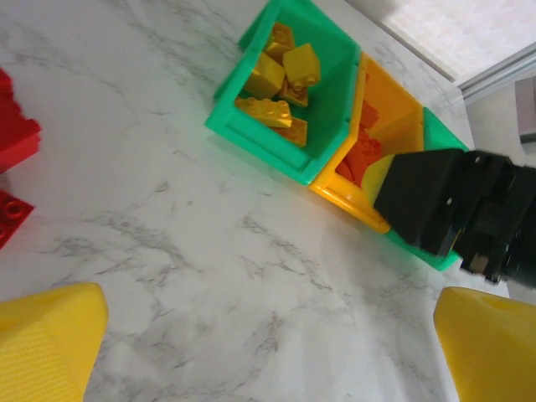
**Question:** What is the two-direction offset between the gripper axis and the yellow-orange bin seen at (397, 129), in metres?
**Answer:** Move 0.170 metres right and 0.063 metres down.

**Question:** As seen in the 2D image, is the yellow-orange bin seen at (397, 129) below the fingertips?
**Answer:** No.

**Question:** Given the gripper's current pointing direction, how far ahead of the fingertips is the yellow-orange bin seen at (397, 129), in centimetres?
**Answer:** 36.8 centimetres forward.

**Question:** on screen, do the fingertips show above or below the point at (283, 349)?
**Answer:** In the photo, the fingertips are above the point at (283, 349).

